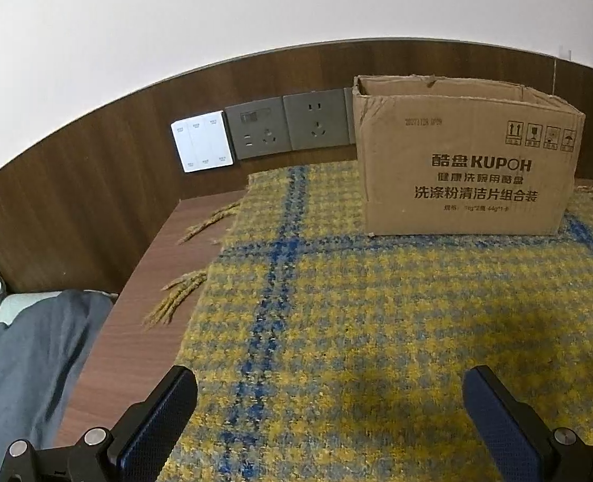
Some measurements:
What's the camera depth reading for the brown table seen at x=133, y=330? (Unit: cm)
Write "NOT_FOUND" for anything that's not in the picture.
Around 31.0 centimeters
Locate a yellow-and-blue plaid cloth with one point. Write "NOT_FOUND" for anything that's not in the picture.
x=386, y=319
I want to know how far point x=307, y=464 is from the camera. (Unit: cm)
Around 16.6 centimeters
